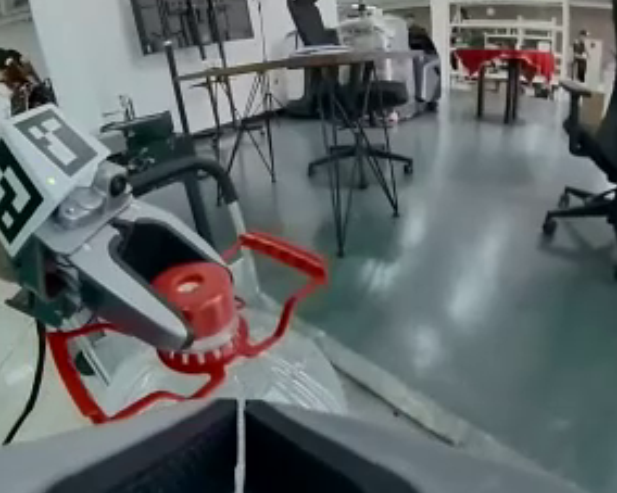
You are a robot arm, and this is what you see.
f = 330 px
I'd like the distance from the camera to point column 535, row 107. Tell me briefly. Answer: Around 3.66 meters.
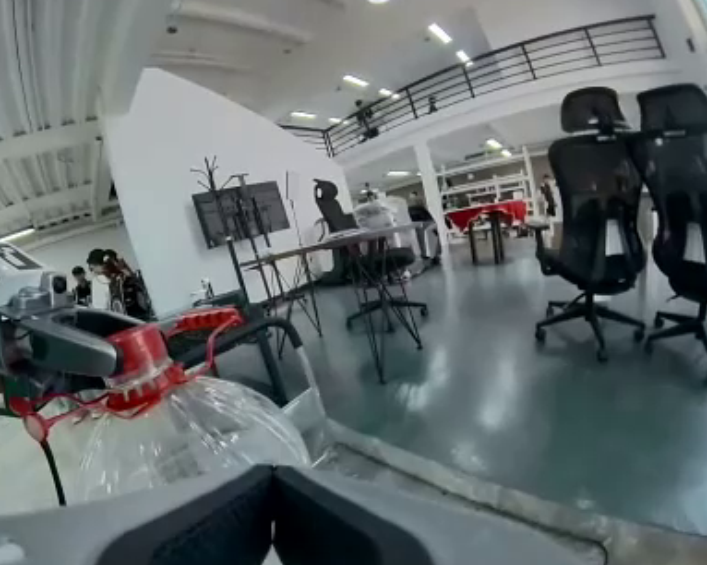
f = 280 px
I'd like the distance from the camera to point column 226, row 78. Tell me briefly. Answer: Around 5.49 meters.
